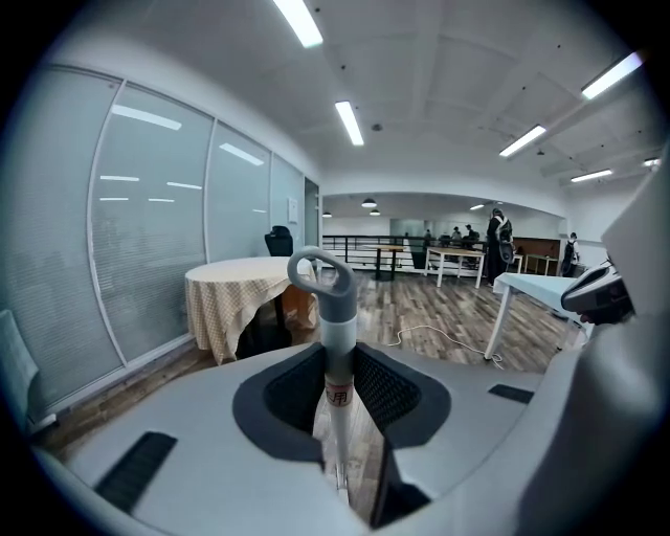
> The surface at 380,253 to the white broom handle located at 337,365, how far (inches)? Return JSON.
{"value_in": 140.1}
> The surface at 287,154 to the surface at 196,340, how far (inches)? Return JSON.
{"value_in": 122.7}
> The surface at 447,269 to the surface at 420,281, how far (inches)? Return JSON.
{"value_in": 51.0}
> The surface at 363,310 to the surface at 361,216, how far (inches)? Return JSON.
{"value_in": 162.0}
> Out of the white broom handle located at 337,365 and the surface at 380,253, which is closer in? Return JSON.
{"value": "white broom handle located at 337,365"}
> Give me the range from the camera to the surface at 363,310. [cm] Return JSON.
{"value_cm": 204.4}
